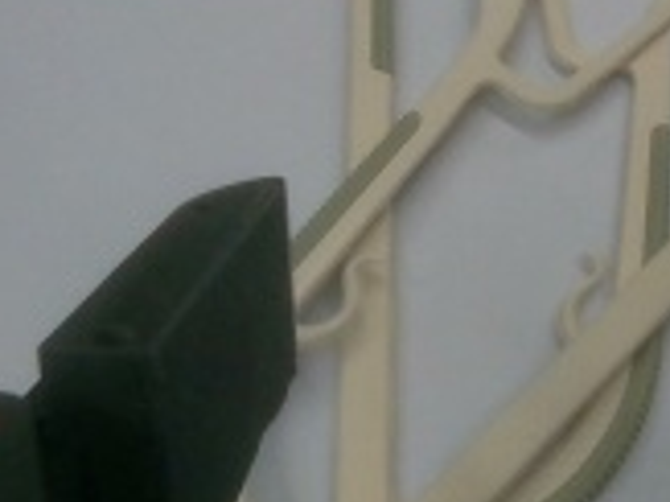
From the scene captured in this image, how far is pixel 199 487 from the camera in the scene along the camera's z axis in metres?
0.079

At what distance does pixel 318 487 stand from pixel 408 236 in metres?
0.064

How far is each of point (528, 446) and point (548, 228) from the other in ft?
0.196

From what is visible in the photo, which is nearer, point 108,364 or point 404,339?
point 108,364

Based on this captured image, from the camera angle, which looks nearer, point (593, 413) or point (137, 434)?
point (137, 434)

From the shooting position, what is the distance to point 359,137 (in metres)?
0.243

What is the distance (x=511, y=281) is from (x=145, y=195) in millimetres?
100

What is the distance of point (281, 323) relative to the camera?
9.8 cm

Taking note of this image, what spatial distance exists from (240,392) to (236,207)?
1.8cm

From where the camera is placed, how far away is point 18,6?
0.969 feet

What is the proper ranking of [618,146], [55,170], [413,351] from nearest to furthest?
[413,351] → [618,146] → [55,170]

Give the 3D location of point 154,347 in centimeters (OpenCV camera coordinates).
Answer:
(-1.3, 0.7, 7.1)

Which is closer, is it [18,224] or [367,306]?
[367,306]

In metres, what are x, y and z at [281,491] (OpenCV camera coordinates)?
(-0.010, 0.051, 0.201)

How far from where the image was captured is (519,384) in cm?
20.3

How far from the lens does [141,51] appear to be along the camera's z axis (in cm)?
27.7

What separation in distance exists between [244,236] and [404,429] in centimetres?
12.3

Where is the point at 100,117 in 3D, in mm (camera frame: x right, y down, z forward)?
(-64, -38, 265)

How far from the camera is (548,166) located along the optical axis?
0.231m

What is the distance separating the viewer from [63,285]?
23.8cm

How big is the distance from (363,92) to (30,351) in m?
0.105

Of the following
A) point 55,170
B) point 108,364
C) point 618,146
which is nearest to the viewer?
point 108,364

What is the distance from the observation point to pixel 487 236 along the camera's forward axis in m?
0.224
